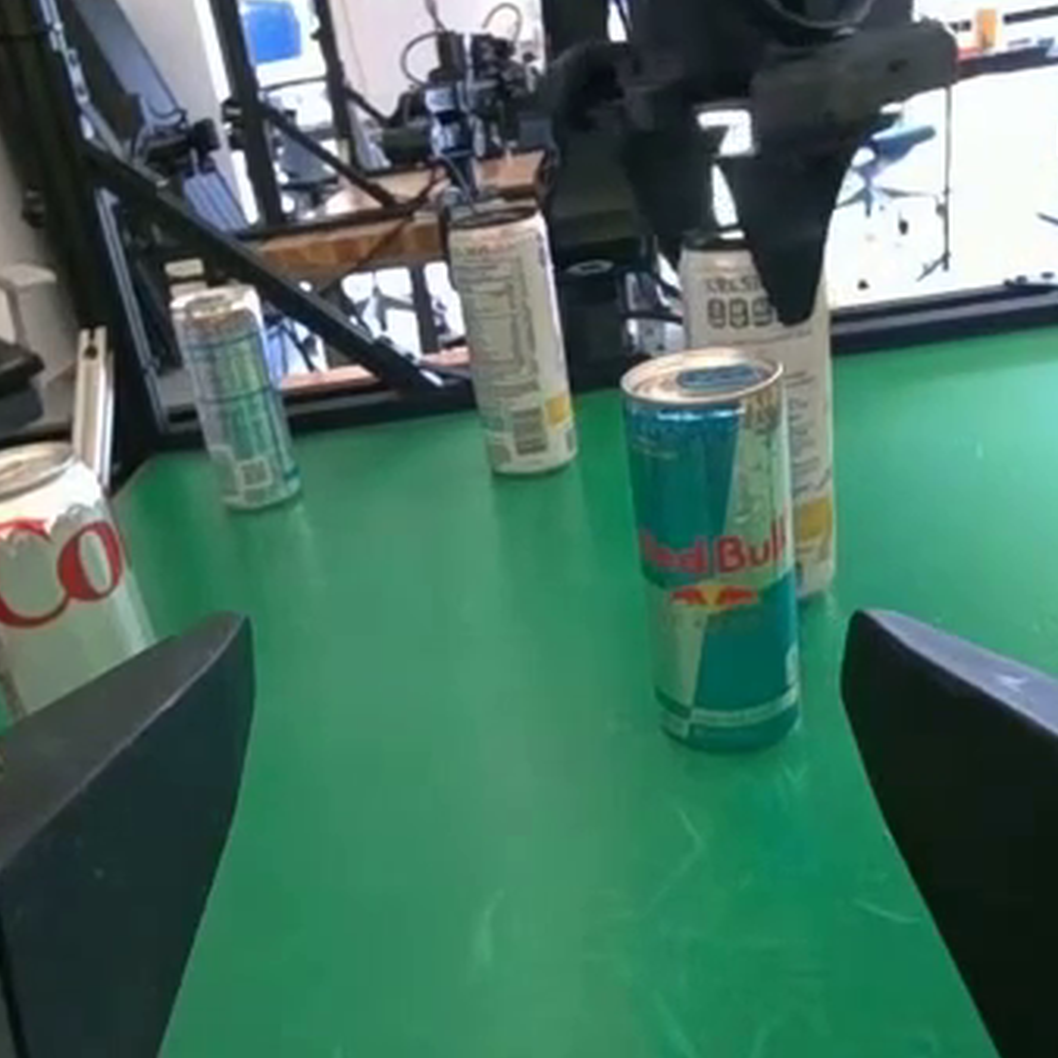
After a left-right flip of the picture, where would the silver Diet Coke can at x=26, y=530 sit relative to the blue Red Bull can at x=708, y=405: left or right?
right
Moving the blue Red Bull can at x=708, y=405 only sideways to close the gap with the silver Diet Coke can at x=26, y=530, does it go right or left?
left
